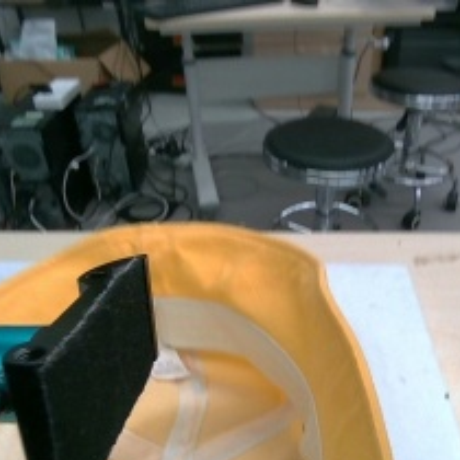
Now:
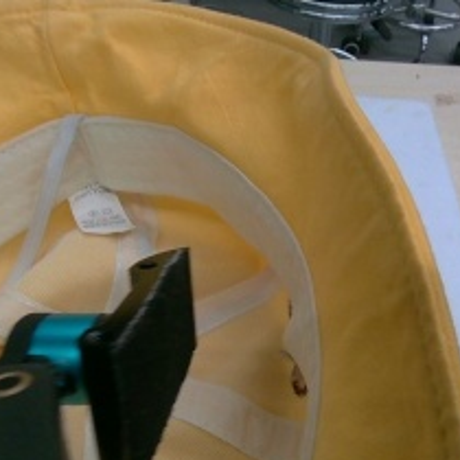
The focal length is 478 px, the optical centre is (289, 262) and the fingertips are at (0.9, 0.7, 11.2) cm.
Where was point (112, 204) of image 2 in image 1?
[173, 357]
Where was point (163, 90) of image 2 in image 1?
[213, 281]
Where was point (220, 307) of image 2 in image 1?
[253, 432]
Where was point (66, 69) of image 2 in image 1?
[151, 269]
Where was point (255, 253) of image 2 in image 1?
[277, 390]
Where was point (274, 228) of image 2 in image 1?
[290, 372]
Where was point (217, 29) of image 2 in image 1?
[249, 242]
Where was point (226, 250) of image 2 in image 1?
[257, 389]
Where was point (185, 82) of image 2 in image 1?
[228, 275]
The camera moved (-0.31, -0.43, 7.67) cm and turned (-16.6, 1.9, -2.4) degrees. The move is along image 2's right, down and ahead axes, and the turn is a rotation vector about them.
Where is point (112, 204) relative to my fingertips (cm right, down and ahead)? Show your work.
In image 1: (173, 357)
Lens distortion: small
With the camera's turn undone = (173, 357) rotated by (16.6, -1.9, 2.4) degrees = (157, 212)
Disparity in x = 157 − 112 = 45 px
Pixels from centre = 157 − 289 = -132 px
Depth = (focal length × move right − pixels from centre × move ahead) / disparity = (478 × (-0.31) − (-132) × 7.67) / 45 = (-148.18 − (-1012.44)) / 45 = 864.26 / 45 = 19.2 cm
Right of the camera = (x − centre x) × depth / focal length = (112 − 289) × 19.2 / 478 = -7.1 cm
Down from the camera = (y − centre y) × depth / focal length = (204 − 262) × 19.2 / 478 = -2.3 cm
Offset = (right, down, depth) − fingertips = (-7.1, -2.3, 19.2) − (0.9, 0.7, 11.2) = (-8.0, -3.0, 8.0) cm
Would the fingertips close on that exact spot? no
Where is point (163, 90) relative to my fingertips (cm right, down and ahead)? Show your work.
In image 1: (213, 281)
Lens distortion: small
With the camera's turn undone = (213, 281) rotated by (16.6, -1.9, 2.4) degrees = (196, 136)
Disparity in y = 136 − 90 = 46 px
Pixels from centre = 136 − 262 = -126 px
Depth = (focal length × move down − pixels from centre × move ahead) / disparity = (478 × (-0.43) − (-126) × 7.67) / 46 = (-205.54 − (-966.42)) / 46 = 760.88 / 46 = 16.5 cm
Right of the camera = (x − centre x) × depth / focal length = (163 − 289) × 16.5 / 478 = -4.3 cm
Down from the camera = (y − centre y) × depth / focal length = (90 − 262) × 16.5 / 478 = -5.9 cm
Offset = (right, down, depth) − fingertips = (-4.3, -5.9, 16.5) − (0.9, 0.7, 11.2) = (-5.2, -6.6, 5.3) cm
Would the fingertips close on that exact spot? no
